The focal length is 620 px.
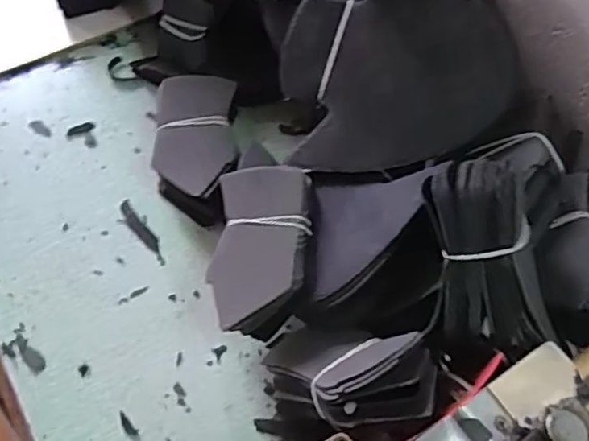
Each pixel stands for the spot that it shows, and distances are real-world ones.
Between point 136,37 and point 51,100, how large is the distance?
0.12 meters

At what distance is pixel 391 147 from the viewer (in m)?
0.52

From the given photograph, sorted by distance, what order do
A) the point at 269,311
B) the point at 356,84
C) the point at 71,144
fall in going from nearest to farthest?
the point at 269,311, the point at 356,84, the point at 71,144

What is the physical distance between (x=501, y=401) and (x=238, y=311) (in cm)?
19.4

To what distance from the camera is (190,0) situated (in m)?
0.62

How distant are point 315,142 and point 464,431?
27.0 centimetres

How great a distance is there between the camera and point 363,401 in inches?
16.18

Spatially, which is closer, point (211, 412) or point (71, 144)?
point (211, 412)

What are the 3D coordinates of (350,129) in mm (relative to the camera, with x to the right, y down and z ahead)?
(49, -79, 536)

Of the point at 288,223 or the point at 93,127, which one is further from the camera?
the point at 93,127

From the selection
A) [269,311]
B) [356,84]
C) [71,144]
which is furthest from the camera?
[71,144]

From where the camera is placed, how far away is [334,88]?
1.775 feet

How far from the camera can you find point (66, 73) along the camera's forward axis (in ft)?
2.15

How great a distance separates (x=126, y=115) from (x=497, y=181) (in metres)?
0.39

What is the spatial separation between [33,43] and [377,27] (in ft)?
1.29

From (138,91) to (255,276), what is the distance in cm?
28.4

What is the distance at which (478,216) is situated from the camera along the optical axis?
16.27 inches

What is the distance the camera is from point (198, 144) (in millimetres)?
599

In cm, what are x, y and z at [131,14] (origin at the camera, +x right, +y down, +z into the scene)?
(-18.5, -23.5, 69.2)

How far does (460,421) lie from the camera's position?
0.38 m

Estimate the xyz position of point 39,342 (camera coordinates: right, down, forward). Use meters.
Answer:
(-0.218, 0.104, 0.519)

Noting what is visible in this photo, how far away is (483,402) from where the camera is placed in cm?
39.0

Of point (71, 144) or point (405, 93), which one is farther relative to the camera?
point (71, 144)
